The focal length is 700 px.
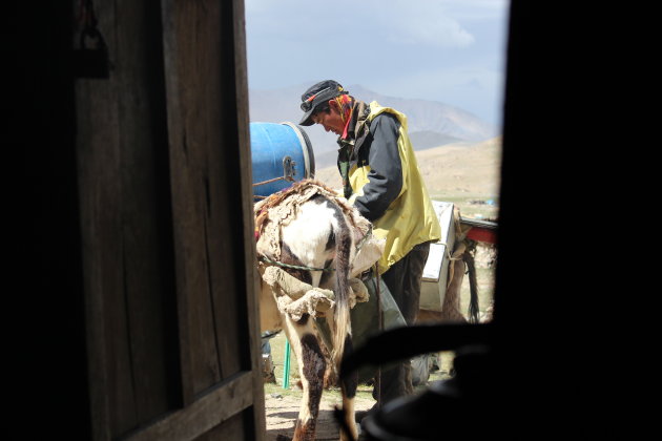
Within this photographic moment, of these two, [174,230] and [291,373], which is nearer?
[174,230]

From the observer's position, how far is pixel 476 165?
159ft

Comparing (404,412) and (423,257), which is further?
(423,257)

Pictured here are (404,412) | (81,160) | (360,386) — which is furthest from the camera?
(360,386)

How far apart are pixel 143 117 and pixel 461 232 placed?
226 inches

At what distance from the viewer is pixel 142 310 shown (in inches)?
80.3

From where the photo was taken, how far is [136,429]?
1.99 metres

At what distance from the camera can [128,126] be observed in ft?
6.49

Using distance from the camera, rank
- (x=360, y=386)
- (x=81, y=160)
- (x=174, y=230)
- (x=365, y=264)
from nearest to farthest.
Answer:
1. (x=81, y=160)
2. (x=174, y=230)
3. (x=365, y=264)
4. (x=360, y=386)

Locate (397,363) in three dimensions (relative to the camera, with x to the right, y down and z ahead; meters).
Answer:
(0.52, 1.11, 5.40)

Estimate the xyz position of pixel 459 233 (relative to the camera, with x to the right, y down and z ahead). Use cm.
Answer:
(137, 14, 742)

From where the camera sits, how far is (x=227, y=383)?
247cm

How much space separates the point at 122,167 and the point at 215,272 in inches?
24.4

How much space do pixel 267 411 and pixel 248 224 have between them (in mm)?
3998

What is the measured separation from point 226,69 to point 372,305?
317 centimetres

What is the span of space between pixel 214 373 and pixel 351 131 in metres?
3.53

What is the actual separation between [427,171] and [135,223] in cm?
4626

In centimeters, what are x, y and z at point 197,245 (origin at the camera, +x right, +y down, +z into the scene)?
(-44, 8, 231)

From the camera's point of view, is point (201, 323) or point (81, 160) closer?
point (81, 160)

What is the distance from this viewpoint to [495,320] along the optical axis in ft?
3.03

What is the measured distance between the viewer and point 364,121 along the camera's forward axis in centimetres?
560

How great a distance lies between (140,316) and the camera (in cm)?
203

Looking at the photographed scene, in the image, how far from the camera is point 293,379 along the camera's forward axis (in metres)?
7.32
